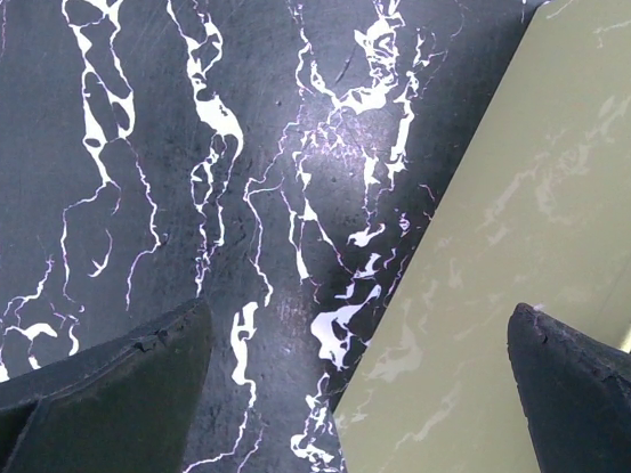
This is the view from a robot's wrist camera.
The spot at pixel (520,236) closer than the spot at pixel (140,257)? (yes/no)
Yes
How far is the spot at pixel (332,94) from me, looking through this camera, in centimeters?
27.1cm
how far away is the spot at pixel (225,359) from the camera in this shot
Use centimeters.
29.4cm
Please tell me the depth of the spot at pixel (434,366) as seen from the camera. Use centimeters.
21.7cm
